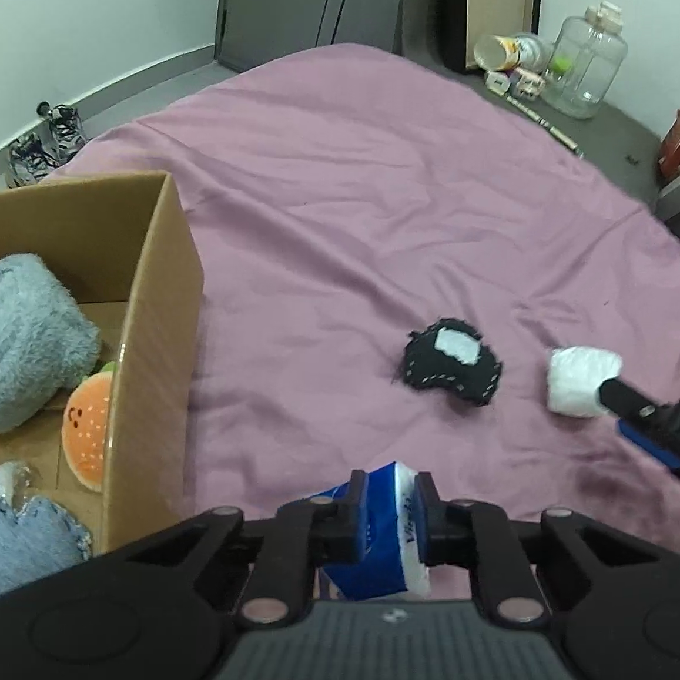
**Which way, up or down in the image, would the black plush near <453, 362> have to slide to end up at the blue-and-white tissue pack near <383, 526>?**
down

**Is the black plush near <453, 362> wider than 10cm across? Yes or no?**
No.

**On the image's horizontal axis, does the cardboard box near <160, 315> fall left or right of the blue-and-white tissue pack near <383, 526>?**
left

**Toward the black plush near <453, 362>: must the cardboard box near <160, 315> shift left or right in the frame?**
right

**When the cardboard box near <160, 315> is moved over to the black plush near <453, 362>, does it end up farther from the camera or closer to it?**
farther

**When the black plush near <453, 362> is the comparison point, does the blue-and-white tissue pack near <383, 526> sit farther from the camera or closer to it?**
closer

